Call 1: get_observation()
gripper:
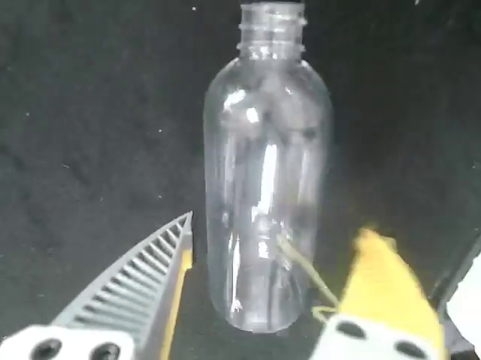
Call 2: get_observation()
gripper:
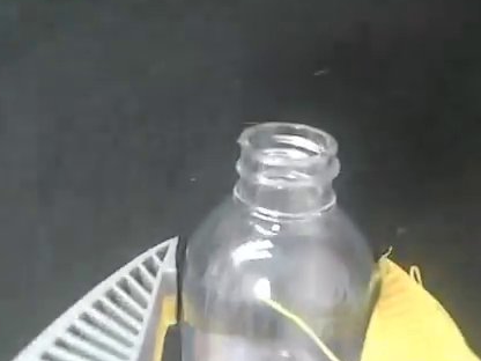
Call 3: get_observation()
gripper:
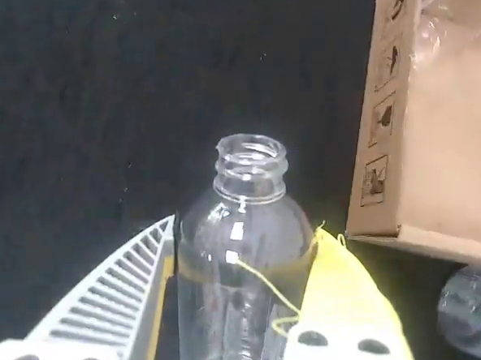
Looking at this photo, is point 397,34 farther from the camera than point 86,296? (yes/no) yes
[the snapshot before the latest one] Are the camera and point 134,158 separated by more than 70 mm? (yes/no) yes
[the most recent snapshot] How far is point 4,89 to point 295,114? 164 mm
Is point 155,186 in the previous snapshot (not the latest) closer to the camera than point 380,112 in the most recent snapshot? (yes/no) yes
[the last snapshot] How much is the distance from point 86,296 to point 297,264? 58 mm
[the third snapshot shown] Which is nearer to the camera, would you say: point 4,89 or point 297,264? point 297,264
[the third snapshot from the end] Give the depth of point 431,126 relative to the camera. 136 mm
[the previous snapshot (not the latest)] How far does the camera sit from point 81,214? 165 mm
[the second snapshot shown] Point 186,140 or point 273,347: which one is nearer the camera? point 273,347
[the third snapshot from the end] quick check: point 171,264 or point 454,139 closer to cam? point 171,264
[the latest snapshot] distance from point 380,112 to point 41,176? 181 mm
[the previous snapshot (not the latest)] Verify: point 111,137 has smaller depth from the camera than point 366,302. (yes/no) no
